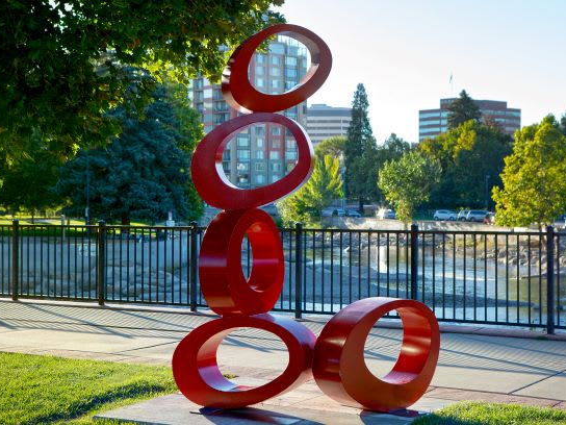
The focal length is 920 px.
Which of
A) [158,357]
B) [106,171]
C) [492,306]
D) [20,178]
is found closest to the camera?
[158,357]

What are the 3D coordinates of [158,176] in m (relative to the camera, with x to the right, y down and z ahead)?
(-6.52, -1.88, 48.26)

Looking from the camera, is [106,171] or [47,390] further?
[106,171]

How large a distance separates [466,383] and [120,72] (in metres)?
4.48

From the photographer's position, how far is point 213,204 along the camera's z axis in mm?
7554

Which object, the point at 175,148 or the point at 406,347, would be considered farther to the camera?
the point at 175,148

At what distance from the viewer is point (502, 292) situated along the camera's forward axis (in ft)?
108

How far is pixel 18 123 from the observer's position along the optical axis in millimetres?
7438

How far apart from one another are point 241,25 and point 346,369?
443 cm

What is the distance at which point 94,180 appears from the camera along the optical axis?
47.8 metres

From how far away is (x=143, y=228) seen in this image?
574 inches

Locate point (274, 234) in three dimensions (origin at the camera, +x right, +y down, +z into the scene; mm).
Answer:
(-74, 186, 7672)

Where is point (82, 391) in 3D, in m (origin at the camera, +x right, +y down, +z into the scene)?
(-1.71, 1.52, 7.84)

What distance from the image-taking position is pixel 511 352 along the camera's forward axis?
10.4 meters

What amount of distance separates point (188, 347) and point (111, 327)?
5629 millimetres

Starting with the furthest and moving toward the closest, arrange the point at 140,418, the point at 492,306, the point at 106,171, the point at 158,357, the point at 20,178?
the point at 20,178, the point at 106,171, the point at 492,306, the point at 158,357, the point at 140,418

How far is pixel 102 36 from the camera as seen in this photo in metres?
8.22

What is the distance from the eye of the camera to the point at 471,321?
12.3 meters

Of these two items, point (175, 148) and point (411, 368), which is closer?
point (411, 368)

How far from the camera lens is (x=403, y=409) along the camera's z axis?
23.1ft

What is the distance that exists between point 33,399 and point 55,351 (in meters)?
2.79

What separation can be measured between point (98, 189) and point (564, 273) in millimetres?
24373

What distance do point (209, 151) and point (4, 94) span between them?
1.69m
